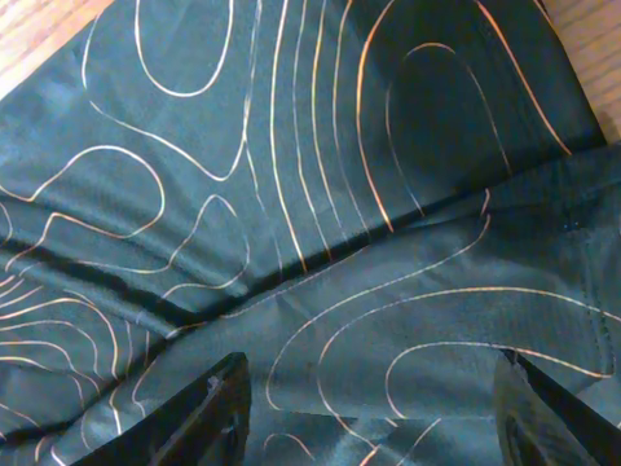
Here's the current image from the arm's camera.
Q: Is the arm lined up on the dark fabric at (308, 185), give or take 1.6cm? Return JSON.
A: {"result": false}
